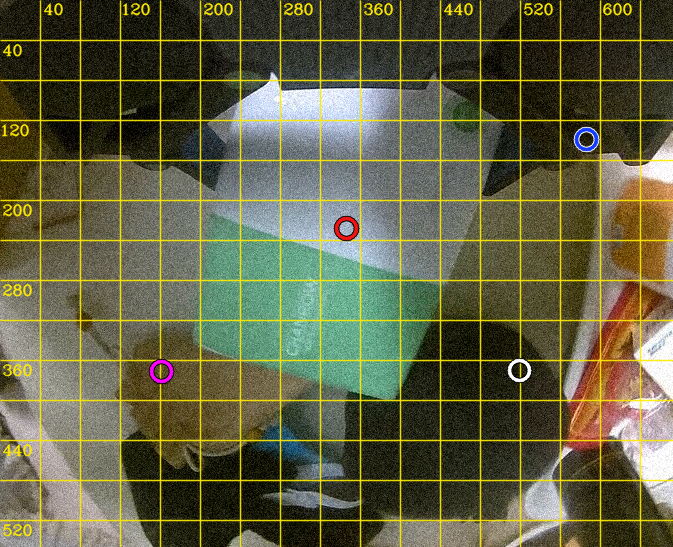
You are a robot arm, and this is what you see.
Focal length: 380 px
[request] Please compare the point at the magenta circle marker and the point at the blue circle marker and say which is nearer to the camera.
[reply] the point at the blue circle marker
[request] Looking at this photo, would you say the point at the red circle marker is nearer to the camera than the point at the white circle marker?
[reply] yes
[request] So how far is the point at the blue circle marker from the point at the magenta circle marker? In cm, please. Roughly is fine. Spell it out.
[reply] twenty-three centimetres
